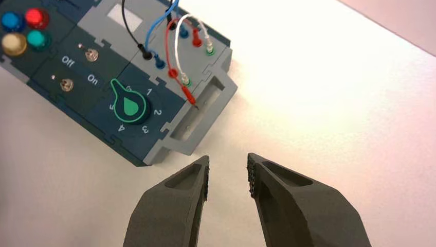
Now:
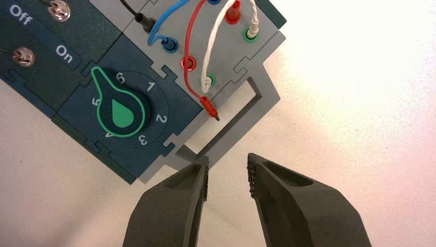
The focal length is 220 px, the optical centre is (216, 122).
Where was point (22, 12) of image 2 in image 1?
[69, 59]
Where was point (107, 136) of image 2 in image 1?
[119, 130]
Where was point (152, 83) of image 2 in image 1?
[150, 89]
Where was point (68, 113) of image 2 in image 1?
[92, 117]
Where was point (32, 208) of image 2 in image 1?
[48, 233]
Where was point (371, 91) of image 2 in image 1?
[315, 88]
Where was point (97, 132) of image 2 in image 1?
[112, 128]
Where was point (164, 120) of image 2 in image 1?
[159, 113]
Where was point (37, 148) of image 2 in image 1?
[60, 172]
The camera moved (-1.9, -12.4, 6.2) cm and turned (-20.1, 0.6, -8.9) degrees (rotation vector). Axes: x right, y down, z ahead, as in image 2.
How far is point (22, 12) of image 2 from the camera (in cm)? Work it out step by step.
Match in image 1: (69, 59)
Lens distortion: small
Corrected for the turn = (69, 59) rotated by (20.1, -0.6, 8.9) degrees = (54, -69)
Parallax in y = -69 - 12 = -81 px
Pixels from centre = -69 - 122 = -191 px
Depth = (focal length * move down - pixels from centre * move ahead) / parallax = (220 * (-12.4) - (-191) * 6.2) / (-81) = (-2728 - (-1184.2)) / (-81) = -1543.8 / (-81) = 19.1 cm
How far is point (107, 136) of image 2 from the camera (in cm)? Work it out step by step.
Match in image 1: (119, 130)
Lens distortion: small
Corrected for the turn = (119, 130) rotated by (20.1, -0.6, 8.9) degrees = (116, 34)
Parallax in y = 34 - 136 = -102 px
Pixels from centre = 34 - 122 = -88 px
Depth = (focal length * move down - pixels from centre * move ahead) / parallax = (220 * (-12.4) - (-88) * 6.2) / (-102) = (-2728 - (-545.6)) / (-102) = -2182.4 / (-102) = 21.4 cm
